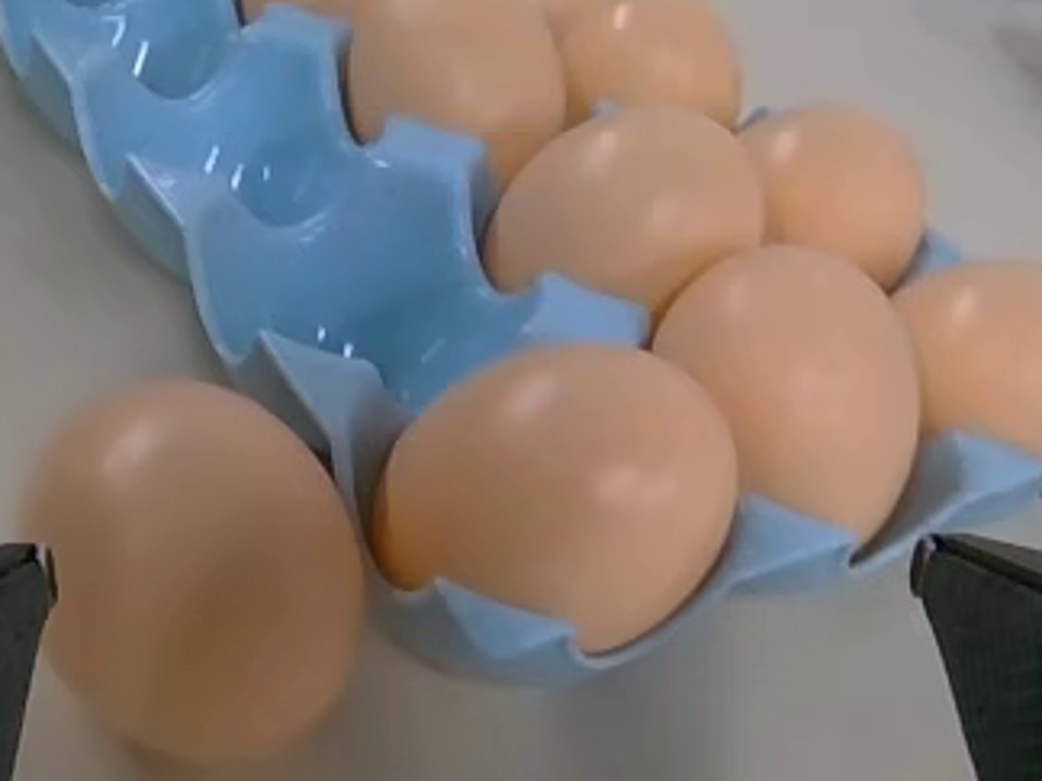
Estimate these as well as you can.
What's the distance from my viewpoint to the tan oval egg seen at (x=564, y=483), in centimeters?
Around 14.7 centimeters
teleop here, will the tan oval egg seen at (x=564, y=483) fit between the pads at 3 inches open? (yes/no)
Yes
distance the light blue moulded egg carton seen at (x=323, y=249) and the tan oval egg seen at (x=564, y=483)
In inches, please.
Around 3.3 inches
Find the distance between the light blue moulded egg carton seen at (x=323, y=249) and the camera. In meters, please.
Around 0.214 meters
